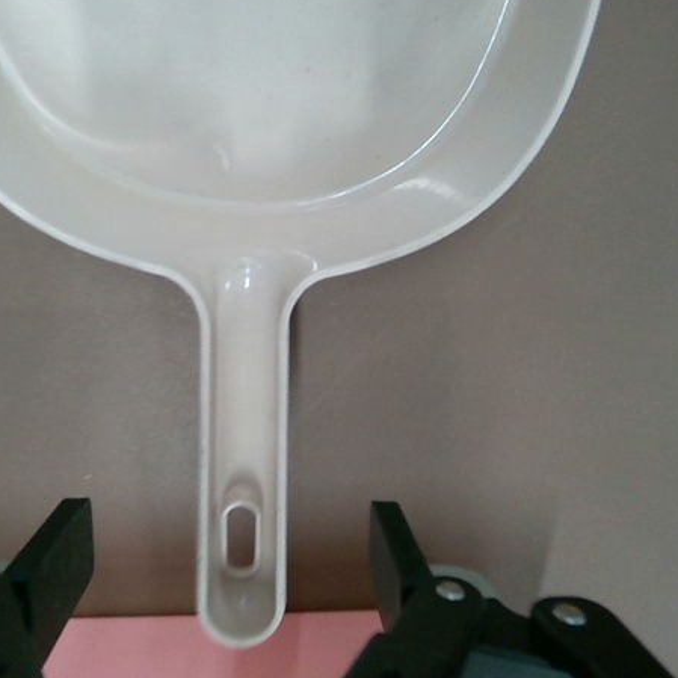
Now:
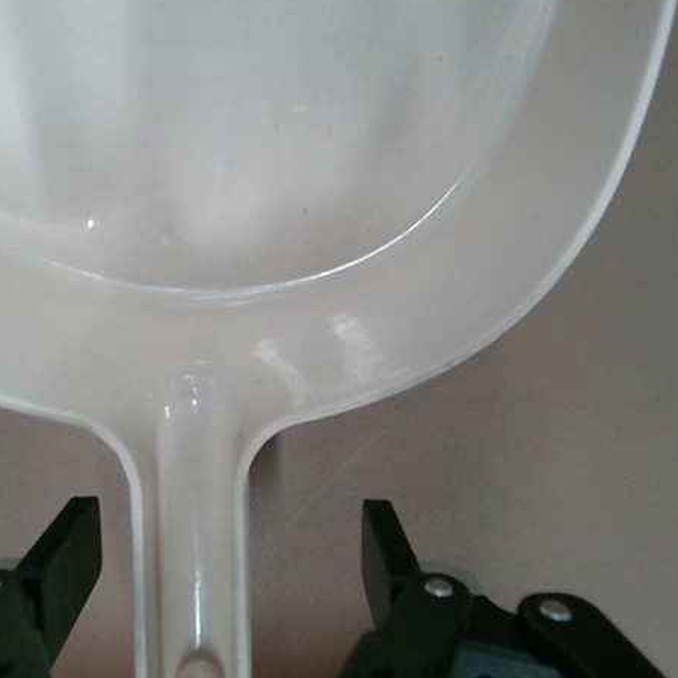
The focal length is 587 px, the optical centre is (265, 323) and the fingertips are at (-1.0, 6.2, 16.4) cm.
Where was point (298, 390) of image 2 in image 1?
[324, 258]
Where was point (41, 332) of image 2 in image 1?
[127, 222]
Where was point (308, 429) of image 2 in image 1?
[325, 329]
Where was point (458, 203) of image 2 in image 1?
[448, 135]
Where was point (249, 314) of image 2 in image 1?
[284, 219]
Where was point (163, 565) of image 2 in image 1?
[220, 396]
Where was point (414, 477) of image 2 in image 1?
[410, 375]
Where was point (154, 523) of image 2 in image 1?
[216, 356]
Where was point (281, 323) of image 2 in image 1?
[308, 223]
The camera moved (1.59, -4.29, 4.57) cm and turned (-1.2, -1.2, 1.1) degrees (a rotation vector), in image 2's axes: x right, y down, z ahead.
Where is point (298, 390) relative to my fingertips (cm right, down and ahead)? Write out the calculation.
In image 1: (324, 258)
Lens distortion: small
Corrected for the turn = (324, 258) rotated by (1.2, 1.2, -1.1) degrees = (335, 244)
Disparity in y = 244 - 390 = -146 px
Pixels from centre = 244 - 323 = -79 px
Depth = (focal length * move down - pixels from centre * move ahead) / disparity = (587 * (-4.29) - (-79) * 4.57) / (-146) = (-2518.23 - (-361.03)) / (-146) = -2157.2 / (-146) = 14.8 cm
Right of the camera = (x - centre x) * depth / focal length = (298 - 265) * 14.8 / 587 = 0.8 cm
Down from the camera = (y - centre y) * depth / focal length = (390 - 323) * 14.8 / 587 = 1.7 cm
From the fingertips = (right, down, depth) - fingertips = (0.8, 1.7, 14.8) - (-1.0, 6.2, 16.4) = (1.8, -4.5, -1.6) cm
Would closing now pinch that exact spot? no
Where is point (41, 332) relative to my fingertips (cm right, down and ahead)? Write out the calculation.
In image 1: (127, 222)
Lens distortion: small
Corrected for the turn = (127, 222) rotated by (1.2, 1.2, -1.1) degrees = (137, 212)
Disparity in y = 212 - 332 = -120 px
Pixels from centre = 212 - 323 = -111 px
Depth = (focal length * move down - pixels from centre * move ahead) / disparity = (587 * (-4.29) - (-111) * 4.57) / (-120) = (-2518.23 - (-507.27)) / (-120) = -2010.96 / (-120) = 16.8 cm
Right of the camera = (x - centre x) * depth / focal length = (41 - 265) * 16.8 / 587 = -6.4 cm
Down from the camera = (y - centre y) * depth / focal length = (332 - 323) * 16.8 / 587 = 0.3 cm
From the fingertips = (right, down, depth) - fingertips = (-6.4, 0.3, 16.8) - (-1.0, 6.2, 16.4) = (-5.4, -5.9, 0.4) cm
Would closing now pinch that exact spot? no
